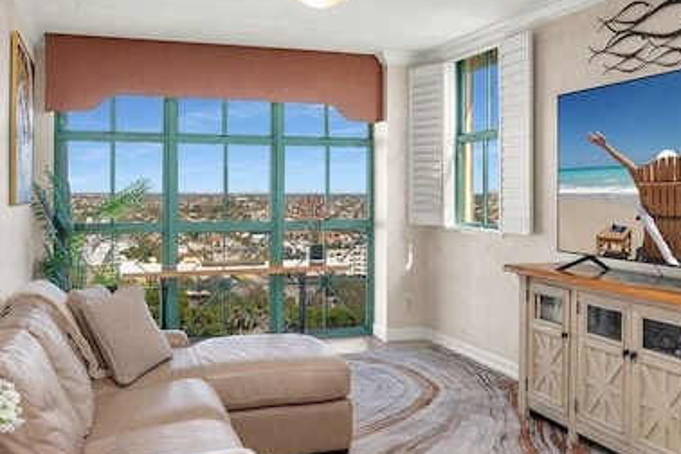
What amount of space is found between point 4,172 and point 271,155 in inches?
104

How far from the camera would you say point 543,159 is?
4.24 m

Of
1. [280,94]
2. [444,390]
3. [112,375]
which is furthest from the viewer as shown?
[280,94]

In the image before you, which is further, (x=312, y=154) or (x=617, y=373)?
(x=312, y=154)

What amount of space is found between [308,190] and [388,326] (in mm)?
1378

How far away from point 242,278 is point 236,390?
250 centimetres

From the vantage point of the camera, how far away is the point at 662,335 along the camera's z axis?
286cm

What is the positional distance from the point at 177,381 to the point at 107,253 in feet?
8.09

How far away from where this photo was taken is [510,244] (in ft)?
15.2

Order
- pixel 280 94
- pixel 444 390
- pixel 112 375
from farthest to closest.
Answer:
pixel 280 94, pixel 444 390, pixel 112 375

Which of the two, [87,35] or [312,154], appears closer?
[87,35]

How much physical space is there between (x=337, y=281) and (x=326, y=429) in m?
2.67

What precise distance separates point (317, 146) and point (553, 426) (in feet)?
10.0

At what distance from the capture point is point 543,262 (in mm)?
4221

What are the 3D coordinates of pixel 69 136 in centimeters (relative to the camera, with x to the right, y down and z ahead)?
(-213, -71, 498)

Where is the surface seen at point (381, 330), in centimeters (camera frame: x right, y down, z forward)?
(35, 91, 577)

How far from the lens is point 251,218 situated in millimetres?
5544

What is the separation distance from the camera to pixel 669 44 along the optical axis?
3276 mm

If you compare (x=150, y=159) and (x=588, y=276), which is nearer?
(x=588, y=276)

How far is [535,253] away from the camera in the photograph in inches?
170

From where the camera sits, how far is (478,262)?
504cm

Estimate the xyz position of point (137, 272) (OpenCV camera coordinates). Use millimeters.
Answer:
(-1611, 362, 5102)

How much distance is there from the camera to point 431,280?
18.9 ft
